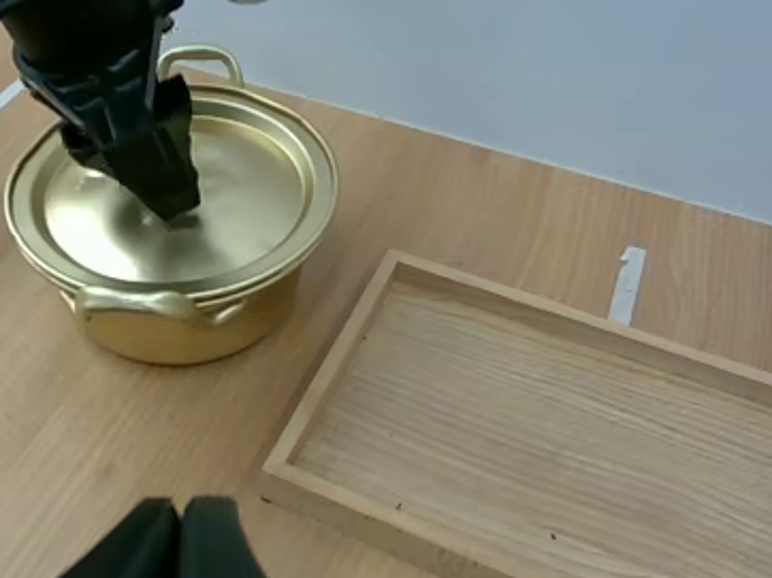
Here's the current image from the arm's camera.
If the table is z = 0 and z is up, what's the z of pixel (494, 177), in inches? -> 0.0 inches.
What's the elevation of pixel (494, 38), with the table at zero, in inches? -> 3.1 inches.
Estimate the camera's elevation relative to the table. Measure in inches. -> 13.6 inches.
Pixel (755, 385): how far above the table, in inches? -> 0.8 inches.
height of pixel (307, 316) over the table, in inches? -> 0.0 inches.
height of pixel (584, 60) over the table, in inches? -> 3.1 inches.
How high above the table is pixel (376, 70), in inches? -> 1.4 inches.
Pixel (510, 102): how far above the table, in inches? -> 1.5 inches.
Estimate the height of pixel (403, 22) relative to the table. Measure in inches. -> 2.9 inches.
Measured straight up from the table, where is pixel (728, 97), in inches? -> 3.0 inches.
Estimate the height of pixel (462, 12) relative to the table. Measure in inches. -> 3.6 inches.
